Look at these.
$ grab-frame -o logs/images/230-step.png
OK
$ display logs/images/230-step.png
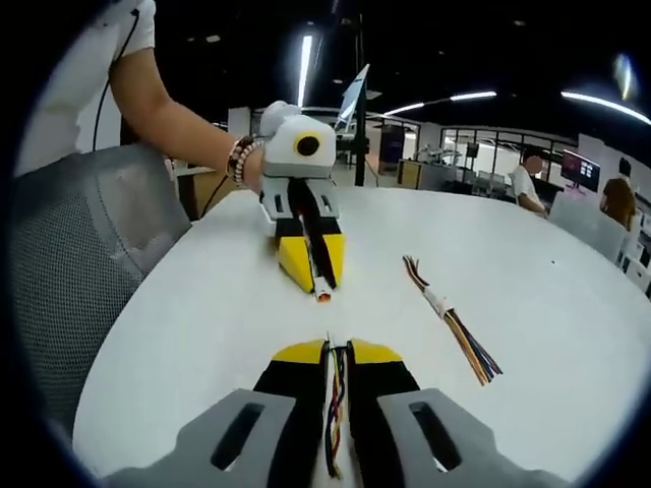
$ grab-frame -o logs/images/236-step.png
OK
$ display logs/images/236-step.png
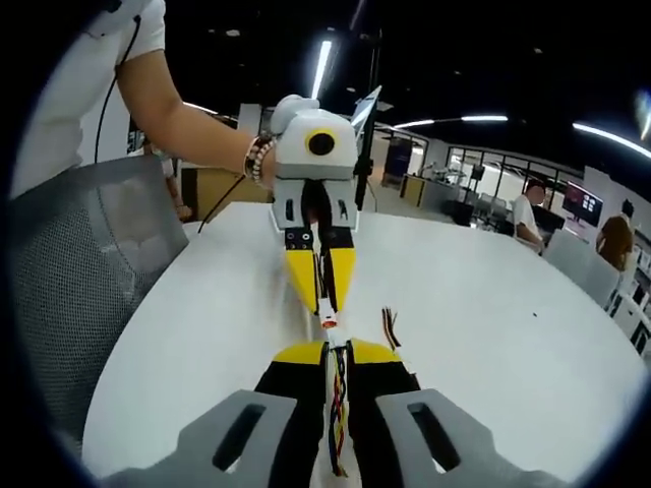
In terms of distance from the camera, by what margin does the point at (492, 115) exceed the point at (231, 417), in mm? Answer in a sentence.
From the camera, the point at (492, 115) is more distant than the point at (231, 417) by 2897 mm.
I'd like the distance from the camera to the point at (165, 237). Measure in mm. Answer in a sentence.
The range from the camera to the point at (165, 237) is 257 mm.
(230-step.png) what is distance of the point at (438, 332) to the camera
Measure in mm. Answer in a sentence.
The point at (438, 332) appears at a camera distance of 134 mm.
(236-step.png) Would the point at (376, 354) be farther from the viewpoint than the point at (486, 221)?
no
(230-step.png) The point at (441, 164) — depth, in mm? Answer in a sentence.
The picture puts the point at (441, 164) at a depth of 4621 mm.
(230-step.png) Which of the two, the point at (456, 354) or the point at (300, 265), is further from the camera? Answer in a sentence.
Between the point at (456, 354) and the point at (300, 265), the greater distance from the camera belongs to the point at (300, 265).
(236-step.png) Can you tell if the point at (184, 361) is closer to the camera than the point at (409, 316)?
yes
